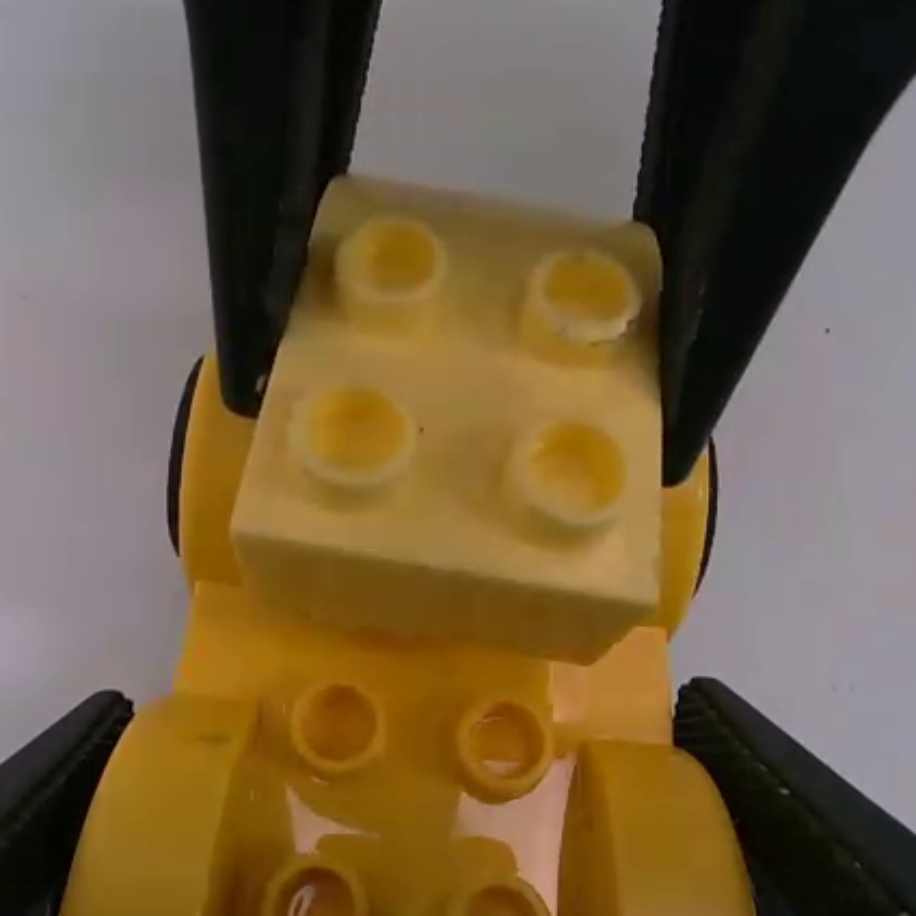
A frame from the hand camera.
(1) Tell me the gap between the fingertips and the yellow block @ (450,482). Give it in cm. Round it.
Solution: 4 cm
